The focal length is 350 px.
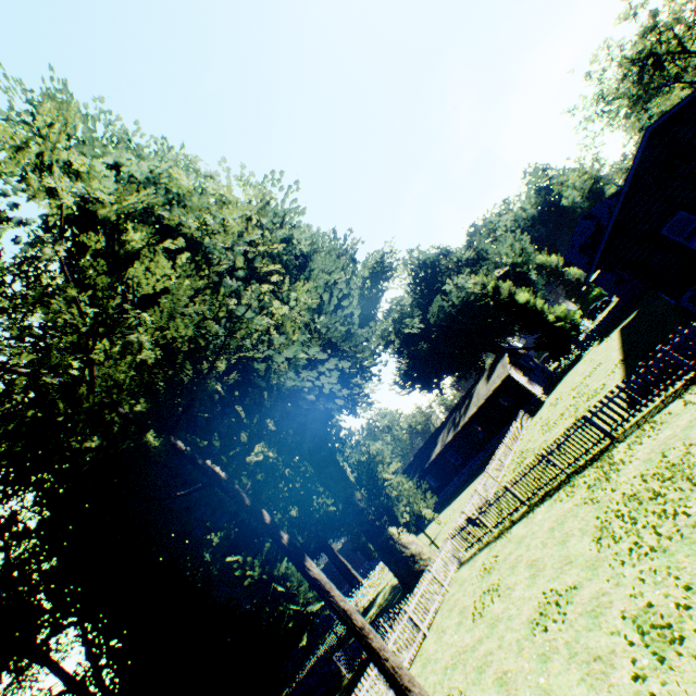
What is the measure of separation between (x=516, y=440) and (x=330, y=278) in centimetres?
2096

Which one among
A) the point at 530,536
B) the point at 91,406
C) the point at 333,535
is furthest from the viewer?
the point at 333,535

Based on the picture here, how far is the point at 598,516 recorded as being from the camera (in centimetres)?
1014

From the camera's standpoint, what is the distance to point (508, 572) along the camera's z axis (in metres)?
12.5

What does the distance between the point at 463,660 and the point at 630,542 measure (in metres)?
6.29

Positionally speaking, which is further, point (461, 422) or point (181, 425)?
point (461, 422)

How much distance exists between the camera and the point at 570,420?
69.7 ft

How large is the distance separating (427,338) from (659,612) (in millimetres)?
47657

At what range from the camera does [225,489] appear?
11328mm

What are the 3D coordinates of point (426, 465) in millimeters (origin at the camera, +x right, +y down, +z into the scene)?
(9813, 14686, 43312)

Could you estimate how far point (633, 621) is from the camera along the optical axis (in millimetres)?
6332

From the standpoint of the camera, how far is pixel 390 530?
24734 mm

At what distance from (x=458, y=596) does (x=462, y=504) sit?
704 inches

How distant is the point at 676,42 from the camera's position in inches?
1626

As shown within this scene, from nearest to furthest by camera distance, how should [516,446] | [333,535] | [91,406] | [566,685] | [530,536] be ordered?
[566,685]
[91,406]
[530,536]
[516,446]
[333,535]

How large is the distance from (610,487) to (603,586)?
3908 mm

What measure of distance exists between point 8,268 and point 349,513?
2445 cm

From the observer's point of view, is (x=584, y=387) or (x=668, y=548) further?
(x=584, y=387)

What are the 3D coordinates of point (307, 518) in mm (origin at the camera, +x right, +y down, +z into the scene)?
(-3885, 16215, 33156)

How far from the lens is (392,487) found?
858 inches

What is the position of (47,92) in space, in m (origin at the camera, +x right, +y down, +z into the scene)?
(-12.04, -10.21, 13.94)

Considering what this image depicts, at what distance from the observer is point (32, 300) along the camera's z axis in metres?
9.36

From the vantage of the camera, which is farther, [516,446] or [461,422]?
[461,422]
